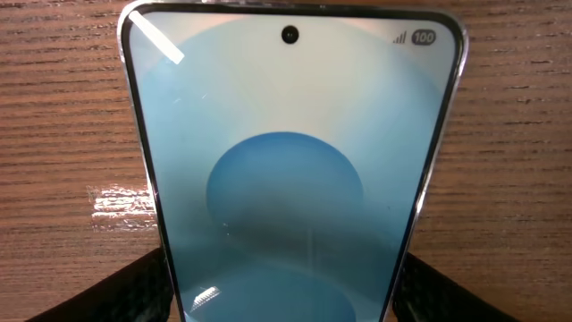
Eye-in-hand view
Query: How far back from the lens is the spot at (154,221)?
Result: 91 mm
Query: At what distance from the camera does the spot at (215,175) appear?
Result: 71 mm
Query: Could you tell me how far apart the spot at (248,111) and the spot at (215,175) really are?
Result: 19 mm
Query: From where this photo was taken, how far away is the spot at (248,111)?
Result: 63 mm
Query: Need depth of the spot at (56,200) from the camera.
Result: 87 mm
